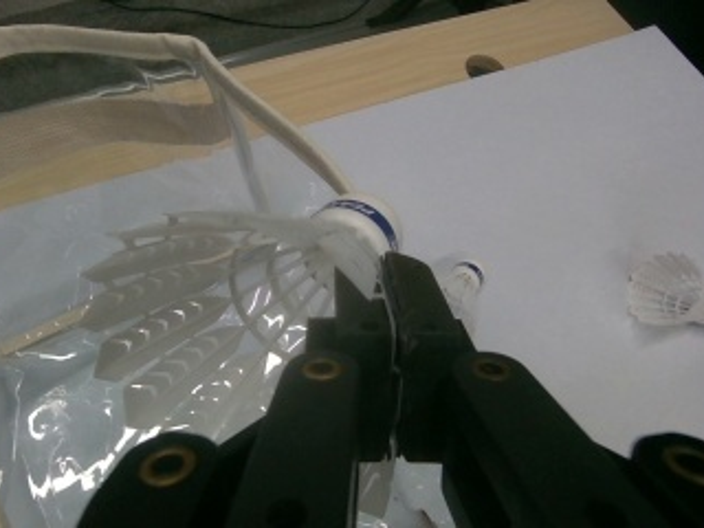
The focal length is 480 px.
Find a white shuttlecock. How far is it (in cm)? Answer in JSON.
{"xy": [669, 298], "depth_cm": 41.5}
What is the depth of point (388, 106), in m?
0.453
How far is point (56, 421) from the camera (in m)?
0.306
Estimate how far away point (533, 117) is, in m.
0.484
